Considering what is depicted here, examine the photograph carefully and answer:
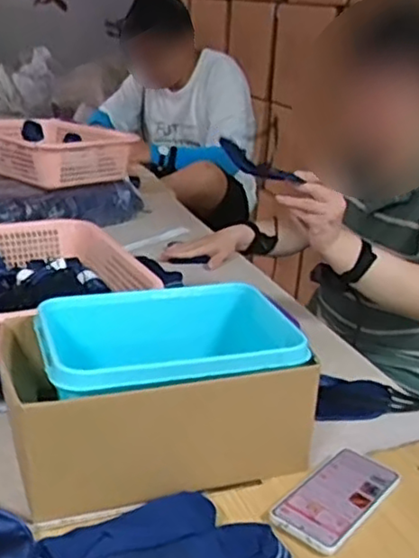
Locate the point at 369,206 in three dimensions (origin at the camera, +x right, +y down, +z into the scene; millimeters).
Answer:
(336, -149, 1376)

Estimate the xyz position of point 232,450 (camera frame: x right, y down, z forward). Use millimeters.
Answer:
(26, 190, 702)

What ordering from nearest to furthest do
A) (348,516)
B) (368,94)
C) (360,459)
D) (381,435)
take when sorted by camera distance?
(348,516)
(360,459)
(381,435)
(368,94)

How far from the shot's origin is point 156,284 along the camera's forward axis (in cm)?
99.6

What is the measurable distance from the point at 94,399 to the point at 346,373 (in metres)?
0.498

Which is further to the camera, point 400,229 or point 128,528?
point 400,229

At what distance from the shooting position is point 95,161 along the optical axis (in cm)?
154.3

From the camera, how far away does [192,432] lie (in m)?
0.679

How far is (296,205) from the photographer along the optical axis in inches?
39.37

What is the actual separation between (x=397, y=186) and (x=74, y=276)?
640mm

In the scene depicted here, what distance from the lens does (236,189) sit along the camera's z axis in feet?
7.375

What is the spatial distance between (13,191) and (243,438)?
91.8 cm

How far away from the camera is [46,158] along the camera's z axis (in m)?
1.405

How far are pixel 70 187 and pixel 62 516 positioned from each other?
3.070 ft

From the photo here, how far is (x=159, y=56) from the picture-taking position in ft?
7.275

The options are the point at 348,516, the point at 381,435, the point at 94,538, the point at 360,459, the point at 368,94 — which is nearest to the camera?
the point at 94,538

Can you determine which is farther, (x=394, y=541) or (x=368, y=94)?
(x=368, y=94)

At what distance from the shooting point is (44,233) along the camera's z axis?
1.223 m

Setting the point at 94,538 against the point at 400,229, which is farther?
the point at 400,229

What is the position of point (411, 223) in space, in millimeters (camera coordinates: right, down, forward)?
(390, -105, 1262)

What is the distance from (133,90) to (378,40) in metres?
1.371

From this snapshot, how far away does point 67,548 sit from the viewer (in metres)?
0.588

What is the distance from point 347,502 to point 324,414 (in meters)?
0.190
